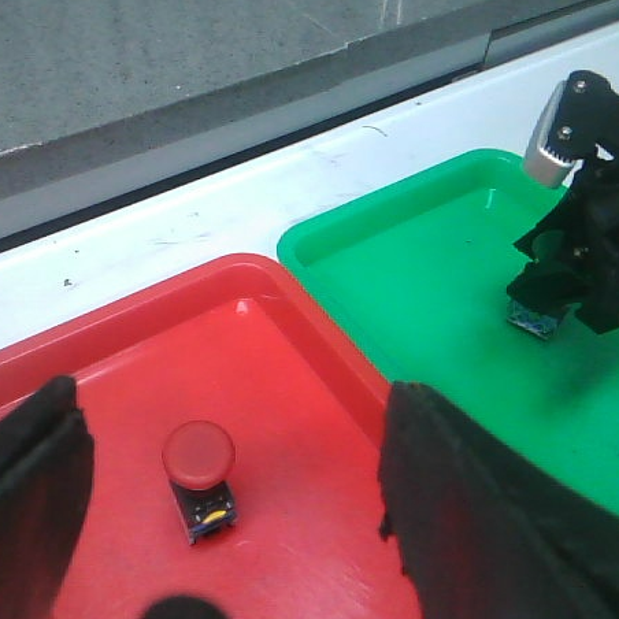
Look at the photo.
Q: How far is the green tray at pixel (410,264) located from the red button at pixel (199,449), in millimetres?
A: Estimated: 277mm.
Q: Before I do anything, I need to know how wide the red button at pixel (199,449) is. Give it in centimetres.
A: My estimate is 3.7cm.
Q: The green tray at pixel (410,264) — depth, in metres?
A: Close to 0.555m.
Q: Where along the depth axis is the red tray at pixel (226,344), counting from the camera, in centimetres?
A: Looks like 49.6cm.
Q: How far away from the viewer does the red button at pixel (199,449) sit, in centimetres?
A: Close to 35.2cm.
